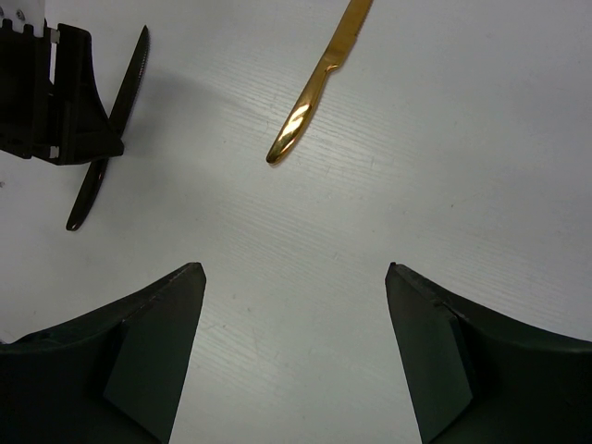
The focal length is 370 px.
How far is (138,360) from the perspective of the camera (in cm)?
8.9

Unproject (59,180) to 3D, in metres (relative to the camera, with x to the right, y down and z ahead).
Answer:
(-0.237, -0.040, 0.366)

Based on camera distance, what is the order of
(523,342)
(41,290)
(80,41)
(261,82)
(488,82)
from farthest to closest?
(41,290), (261,82), (488,82), (80,41), (523,342)

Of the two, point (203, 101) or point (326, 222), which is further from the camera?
point (203, 101)

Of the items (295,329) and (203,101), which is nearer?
(295,329)

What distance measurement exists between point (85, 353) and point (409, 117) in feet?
0.937

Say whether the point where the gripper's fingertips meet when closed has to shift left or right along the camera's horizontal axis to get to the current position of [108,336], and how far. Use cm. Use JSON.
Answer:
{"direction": "left", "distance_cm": 3.9}

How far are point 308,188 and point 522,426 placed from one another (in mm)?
255

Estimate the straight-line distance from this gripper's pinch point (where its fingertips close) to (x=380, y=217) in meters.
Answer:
0.160

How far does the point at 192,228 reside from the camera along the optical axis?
327 mm

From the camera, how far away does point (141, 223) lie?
340mm

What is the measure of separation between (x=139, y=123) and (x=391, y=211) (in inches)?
9.93

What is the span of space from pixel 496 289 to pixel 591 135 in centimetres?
13.3

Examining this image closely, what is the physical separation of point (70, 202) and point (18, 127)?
12.1cm

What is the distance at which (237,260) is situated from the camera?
0.315 metres

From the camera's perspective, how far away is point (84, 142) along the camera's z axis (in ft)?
0.976

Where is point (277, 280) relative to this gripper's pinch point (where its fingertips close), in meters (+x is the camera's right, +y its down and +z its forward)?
(-0.013, 0.029, 0.156)

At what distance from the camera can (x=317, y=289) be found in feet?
0.972

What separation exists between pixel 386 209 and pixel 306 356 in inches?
5.28

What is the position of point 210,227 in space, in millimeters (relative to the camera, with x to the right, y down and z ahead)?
(-73, 6, 324)

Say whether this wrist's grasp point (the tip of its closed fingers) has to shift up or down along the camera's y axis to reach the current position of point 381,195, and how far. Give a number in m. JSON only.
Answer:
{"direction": "up", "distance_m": 0.041}

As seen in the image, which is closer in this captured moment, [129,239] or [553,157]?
[553,157]

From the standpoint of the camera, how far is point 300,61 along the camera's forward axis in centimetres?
32.2

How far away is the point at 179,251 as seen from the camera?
328 mm

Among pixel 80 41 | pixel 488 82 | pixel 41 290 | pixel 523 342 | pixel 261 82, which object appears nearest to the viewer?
pixel 523 342

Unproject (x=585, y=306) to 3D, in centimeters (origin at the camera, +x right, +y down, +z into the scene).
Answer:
(20.5, 6.1, 25.3)

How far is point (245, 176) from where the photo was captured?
32.1 cm
